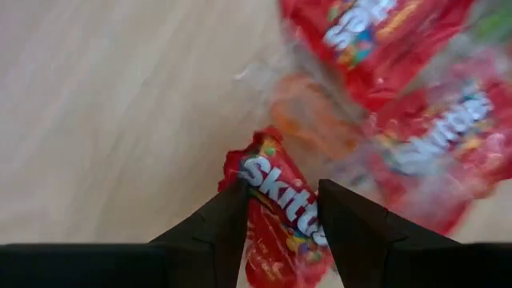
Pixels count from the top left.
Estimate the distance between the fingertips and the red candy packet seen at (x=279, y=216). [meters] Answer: 0.014 m
